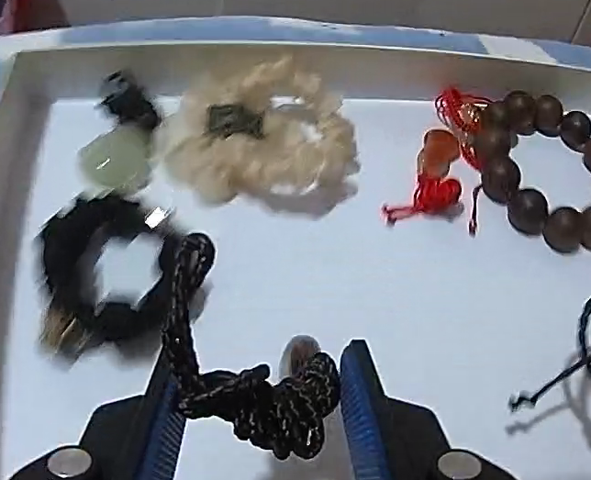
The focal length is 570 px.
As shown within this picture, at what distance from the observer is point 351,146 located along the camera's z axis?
0.257 meters

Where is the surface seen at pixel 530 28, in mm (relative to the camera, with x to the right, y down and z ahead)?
(540, -471, 1147)

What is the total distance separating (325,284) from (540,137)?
0.524ft

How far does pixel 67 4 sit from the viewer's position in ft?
3.154

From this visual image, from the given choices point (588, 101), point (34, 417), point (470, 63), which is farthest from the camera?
point (588, 101)

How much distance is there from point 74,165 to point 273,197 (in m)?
0.090

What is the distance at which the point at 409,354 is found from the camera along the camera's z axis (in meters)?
0.214

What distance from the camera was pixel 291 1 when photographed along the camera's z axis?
3.432ft

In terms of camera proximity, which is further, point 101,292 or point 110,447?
point 101,292

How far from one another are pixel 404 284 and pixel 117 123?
0.488 feet

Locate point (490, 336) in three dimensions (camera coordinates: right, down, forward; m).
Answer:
(0.081, 0.040, 0.223)

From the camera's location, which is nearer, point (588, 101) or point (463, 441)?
point (463, 441)

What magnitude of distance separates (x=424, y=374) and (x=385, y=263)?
5.0 centimetres

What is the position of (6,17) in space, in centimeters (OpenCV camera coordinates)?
(-44.5, -34.4, 75.1)

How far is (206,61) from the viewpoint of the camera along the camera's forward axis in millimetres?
251

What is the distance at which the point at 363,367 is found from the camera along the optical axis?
4.41 inches

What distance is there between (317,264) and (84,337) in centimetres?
9.6

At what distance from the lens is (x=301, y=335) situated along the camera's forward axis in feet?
0.697

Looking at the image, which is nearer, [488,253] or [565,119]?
[488,253]

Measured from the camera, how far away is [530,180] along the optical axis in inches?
10.72

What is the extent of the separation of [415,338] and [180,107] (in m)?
0.146

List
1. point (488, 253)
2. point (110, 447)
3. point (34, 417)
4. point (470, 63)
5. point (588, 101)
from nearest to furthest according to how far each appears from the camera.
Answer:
1. point (110, 447)
2. point (34, 417)
3. point (488, 253)
4. point (470, 63)
5. point (588, 101)

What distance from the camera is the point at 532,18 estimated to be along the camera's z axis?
3.676 feet
